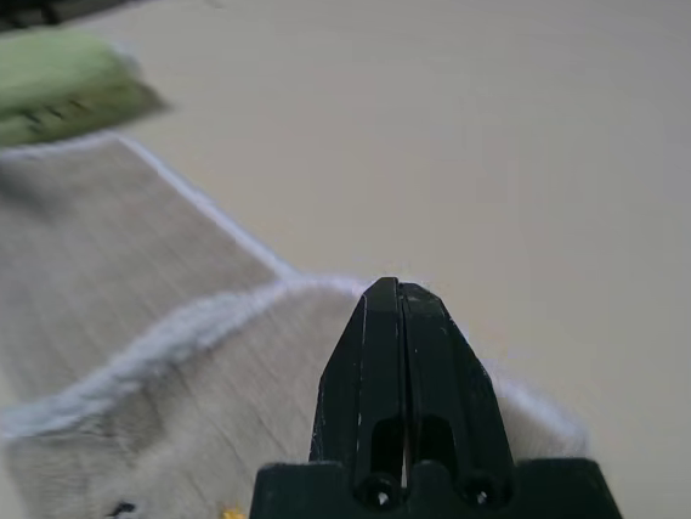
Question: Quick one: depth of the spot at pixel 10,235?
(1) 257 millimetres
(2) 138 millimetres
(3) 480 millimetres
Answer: 1

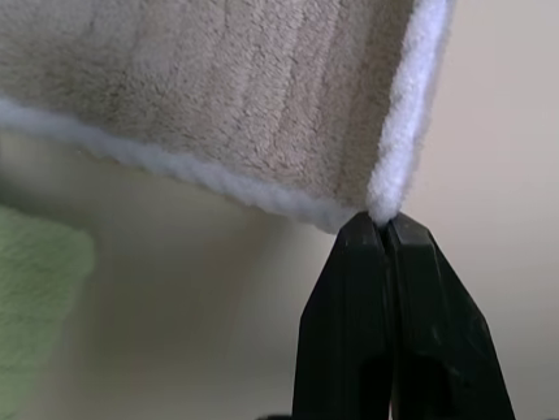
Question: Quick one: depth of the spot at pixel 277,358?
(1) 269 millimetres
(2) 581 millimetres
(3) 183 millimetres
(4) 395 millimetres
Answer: 3

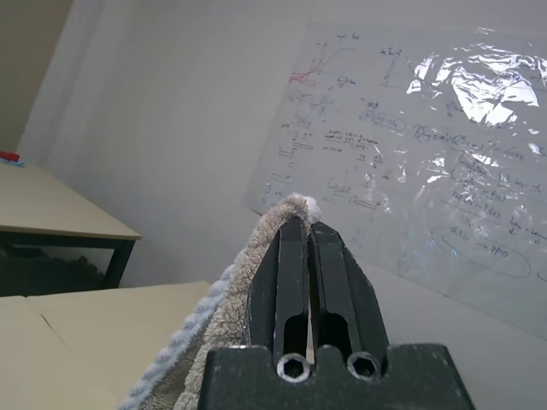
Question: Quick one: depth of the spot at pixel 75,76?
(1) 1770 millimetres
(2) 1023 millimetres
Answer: 1

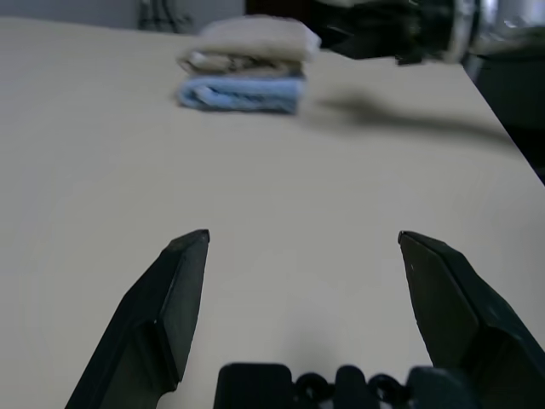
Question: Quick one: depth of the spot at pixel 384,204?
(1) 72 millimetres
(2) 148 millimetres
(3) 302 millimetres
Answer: 3

